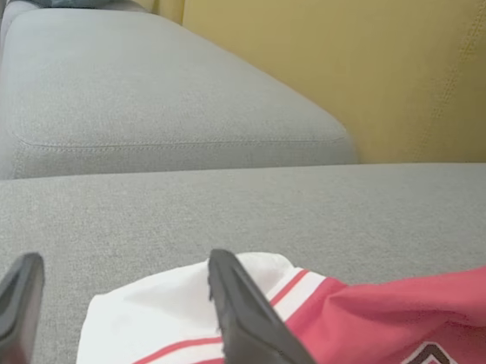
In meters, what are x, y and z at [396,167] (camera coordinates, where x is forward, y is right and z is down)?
(0.534, 0.163, -0.014)

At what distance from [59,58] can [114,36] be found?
0.885ft

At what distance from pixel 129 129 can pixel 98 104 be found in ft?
0.249

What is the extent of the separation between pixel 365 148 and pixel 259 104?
0.199m

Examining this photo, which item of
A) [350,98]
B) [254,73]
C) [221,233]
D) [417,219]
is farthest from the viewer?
[254,73]

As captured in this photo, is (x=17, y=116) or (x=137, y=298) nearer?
(x=137, y=298)

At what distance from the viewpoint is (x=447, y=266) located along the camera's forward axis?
338 millimetres

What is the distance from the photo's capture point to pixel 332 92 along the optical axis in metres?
0.857

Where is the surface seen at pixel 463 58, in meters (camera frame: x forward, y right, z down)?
(0.677, 0.285, -0.162)

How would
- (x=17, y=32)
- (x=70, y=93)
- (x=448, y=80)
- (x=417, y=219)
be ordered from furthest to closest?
(x=17, y=32) → (x=448, y=80) → (x=70, y=93) → (x=417, y=219)

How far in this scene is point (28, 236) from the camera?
0.907 ft

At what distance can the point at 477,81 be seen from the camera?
2.258 feet

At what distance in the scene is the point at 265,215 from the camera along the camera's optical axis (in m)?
0.360

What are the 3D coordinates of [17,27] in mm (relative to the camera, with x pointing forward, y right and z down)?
(1118, -619, -444)

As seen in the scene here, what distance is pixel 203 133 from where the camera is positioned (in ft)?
2.029

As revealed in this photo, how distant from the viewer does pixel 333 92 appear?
857 mm

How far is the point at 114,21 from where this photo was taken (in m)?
1.219

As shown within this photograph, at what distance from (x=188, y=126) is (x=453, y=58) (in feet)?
1.207

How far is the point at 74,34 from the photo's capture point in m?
0.996

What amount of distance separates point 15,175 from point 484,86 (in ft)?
2.135

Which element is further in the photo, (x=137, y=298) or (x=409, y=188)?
(x=409, y=188)

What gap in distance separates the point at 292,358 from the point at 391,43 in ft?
2.444

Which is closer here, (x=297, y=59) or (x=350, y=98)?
(x=350, y=98)
